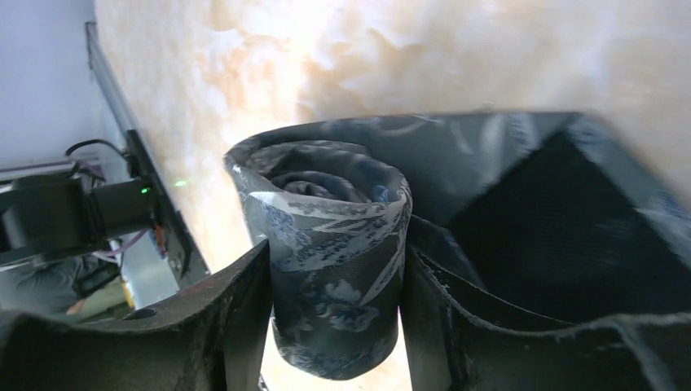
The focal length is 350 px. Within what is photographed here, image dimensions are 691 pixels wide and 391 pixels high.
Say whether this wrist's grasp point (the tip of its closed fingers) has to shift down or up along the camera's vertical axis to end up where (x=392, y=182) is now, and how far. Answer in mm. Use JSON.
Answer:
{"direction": "up", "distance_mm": 26}

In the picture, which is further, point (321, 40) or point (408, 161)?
point (321, 40)

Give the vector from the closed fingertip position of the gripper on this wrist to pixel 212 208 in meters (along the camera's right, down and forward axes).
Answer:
(-0.116, -0.010, 0.167)

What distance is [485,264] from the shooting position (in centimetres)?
12.2

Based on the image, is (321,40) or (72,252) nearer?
(321,40)

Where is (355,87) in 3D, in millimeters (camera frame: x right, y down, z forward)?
(4, -48, 152)

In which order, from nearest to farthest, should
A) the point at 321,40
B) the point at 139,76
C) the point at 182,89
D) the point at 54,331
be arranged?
the point at 54,331
the point at 321,40
the point at 182,89
the point at 139,76

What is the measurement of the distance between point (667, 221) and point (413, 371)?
0.083 metres

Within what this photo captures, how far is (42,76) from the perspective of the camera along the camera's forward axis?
0.546m

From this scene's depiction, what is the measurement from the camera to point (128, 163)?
1.501 ft

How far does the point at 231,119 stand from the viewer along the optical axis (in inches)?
9.71

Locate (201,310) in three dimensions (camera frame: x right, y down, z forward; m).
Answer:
(-0.031, 0.024, 0.075)

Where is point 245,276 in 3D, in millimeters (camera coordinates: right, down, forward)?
(-29, 23, 101)

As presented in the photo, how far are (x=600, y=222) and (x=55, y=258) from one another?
0.438 meters

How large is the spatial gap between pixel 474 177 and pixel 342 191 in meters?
0.045

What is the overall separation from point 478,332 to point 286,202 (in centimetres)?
5.9

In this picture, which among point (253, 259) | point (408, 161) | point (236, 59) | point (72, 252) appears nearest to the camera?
point (253, 259)

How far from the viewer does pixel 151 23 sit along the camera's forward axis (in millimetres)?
320

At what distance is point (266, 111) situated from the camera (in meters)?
0.210

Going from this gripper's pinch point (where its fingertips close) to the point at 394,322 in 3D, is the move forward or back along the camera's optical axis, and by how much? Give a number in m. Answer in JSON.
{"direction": "back", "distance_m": 0.026}

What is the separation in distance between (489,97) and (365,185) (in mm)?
50

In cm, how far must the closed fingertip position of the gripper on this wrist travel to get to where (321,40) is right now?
9.3

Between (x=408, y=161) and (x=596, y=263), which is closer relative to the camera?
(x=596, y=263)

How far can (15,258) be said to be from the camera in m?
0.328

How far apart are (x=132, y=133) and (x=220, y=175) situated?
243mm

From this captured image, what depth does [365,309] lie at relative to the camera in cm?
10.9

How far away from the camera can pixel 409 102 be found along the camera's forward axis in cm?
13.3
